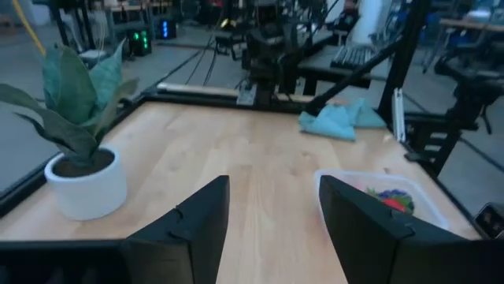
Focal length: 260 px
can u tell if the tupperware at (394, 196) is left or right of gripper Right
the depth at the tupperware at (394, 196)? 37.7cm
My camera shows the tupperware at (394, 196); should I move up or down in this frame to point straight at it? Down
